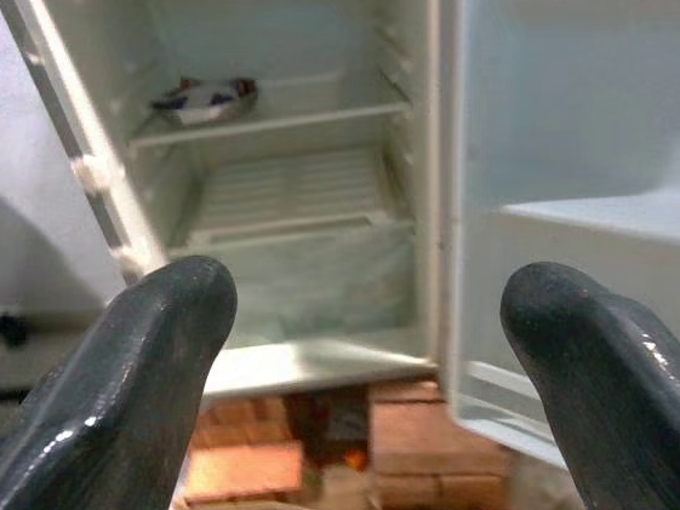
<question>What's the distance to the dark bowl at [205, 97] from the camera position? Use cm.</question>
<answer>around 66.5 centimeters</answer>
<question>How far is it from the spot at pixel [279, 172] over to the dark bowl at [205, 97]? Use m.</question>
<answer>around 0.223 meters</answer>
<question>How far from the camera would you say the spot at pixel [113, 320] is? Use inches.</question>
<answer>around 2.7 inches</answer>
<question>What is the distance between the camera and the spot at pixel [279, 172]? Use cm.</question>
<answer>around 86.2 centimeters</answer>
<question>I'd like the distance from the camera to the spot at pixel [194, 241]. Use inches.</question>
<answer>around 29.1 inches</answer>
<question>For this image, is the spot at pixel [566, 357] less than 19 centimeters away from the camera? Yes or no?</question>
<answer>yes</answer>
